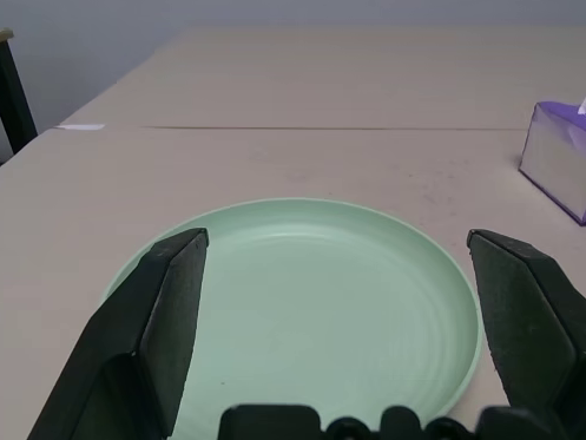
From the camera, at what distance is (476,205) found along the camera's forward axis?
1.139 feet

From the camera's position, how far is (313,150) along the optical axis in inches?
17.49

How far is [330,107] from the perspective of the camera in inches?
21.39

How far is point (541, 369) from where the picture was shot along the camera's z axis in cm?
8.4

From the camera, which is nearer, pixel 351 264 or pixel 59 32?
pixel 351 264

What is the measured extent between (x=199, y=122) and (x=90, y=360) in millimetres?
468

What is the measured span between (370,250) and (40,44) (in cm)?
162.7

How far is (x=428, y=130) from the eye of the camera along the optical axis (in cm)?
47.8

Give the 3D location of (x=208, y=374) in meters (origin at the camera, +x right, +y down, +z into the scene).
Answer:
(-0.039, 0.072, 0.215)

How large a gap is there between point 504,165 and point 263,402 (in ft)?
1.022

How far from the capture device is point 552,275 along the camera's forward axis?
3.61 inches

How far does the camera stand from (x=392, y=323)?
0.236 metres

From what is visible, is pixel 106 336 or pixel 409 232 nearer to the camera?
pixel 106 336

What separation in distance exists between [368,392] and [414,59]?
0.648 metres

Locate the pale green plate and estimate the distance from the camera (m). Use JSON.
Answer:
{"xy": [317, 310], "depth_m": 0.249}

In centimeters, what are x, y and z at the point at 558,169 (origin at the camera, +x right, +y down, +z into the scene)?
(20.3, -3.9, 34.3)

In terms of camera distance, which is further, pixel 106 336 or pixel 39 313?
pixel 39 313

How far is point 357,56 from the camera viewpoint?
758 mm
